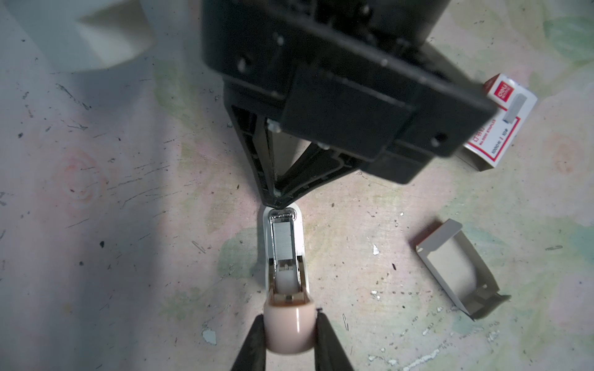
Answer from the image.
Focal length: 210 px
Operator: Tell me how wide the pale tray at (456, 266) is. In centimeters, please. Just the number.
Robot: 3
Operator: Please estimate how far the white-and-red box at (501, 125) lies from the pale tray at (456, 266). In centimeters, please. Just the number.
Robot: 10
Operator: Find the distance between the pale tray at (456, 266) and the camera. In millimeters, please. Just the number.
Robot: 155
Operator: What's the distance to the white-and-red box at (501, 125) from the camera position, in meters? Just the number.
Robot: 0.14
